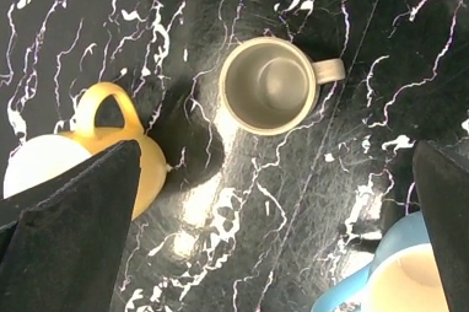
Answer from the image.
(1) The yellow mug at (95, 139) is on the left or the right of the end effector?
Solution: Left, no doubt.
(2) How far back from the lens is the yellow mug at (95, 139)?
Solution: That's 321 mm.
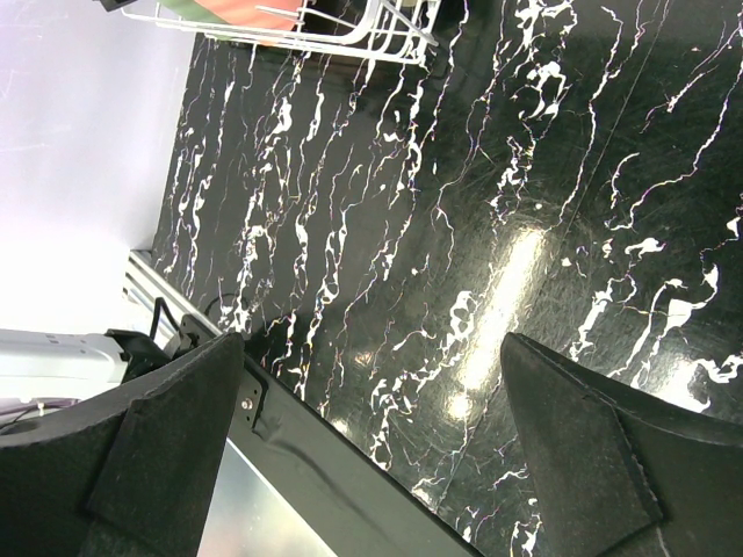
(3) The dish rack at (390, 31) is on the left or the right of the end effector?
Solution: Right, no doubt.
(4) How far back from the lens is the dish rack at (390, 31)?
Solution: That's 428 mm.
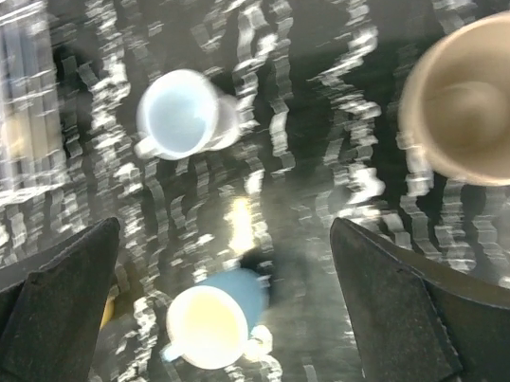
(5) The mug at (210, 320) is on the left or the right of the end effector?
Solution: Left, no doubt.
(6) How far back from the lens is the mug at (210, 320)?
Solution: That's 369 mm.
